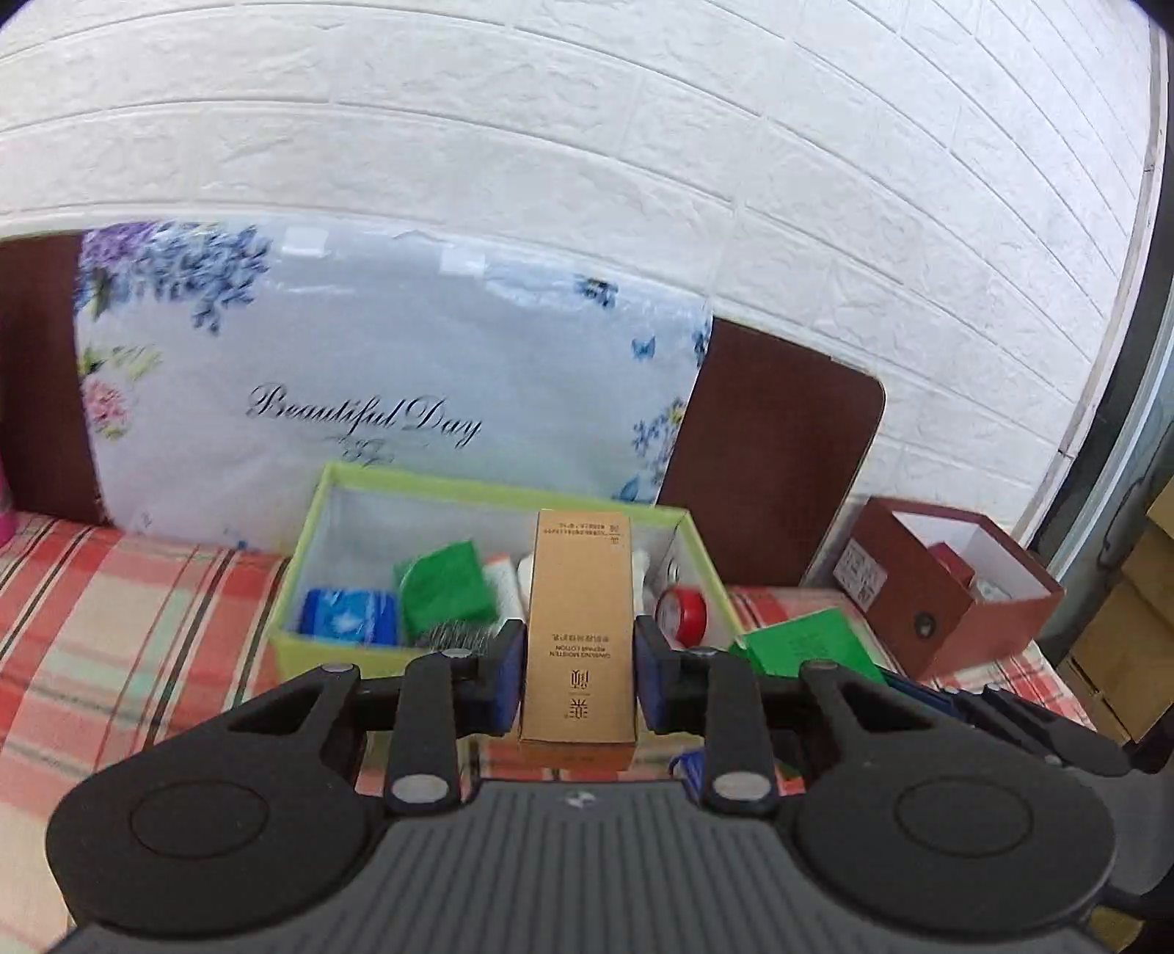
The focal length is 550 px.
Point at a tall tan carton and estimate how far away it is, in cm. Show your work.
Position in the image: (580, 587)
Opposite edges: (528, 626), (633, 628)
Apparent size = √((633 - 528)² + (628 - 626)²) = 105 px
Actual size ≈ 2.8 cm
Distance = focal length × actual size / apparent size = 550 × 2.8 / 105 = 14.7 cm
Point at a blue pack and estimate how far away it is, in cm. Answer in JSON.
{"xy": [344, 613], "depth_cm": 29.5}
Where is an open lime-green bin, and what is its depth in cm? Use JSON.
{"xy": [353, 477], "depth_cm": 36.4}
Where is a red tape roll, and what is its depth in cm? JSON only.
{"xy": [682, 609], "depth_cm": 36.9}
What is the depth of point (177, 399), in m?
0.312
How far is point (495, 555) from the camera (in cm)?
41.5
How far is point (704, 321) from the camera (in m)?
0.379
